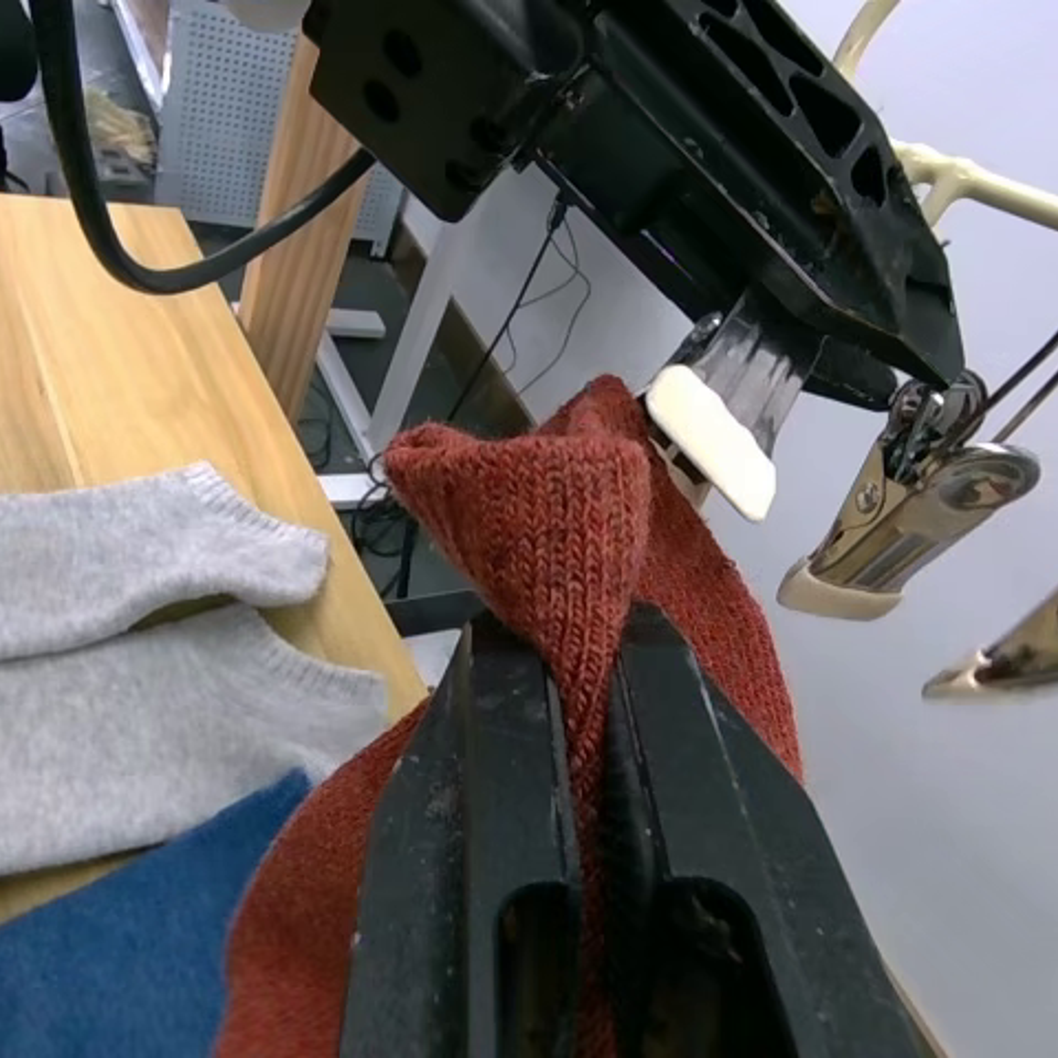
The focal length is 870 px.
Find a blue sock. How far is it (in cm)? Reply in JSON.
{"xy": [115, 968], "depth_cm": 22.1}
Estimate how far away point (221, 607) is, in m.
0.322
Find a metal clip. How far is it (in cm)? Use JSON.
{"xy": [929, 483], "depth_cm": 13.6}
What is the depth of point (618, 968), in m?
0.067
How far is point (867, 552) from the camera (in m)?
0.147
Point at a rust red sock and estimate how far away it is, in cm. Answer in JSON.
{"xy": [565, 519], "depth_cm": 7.7}
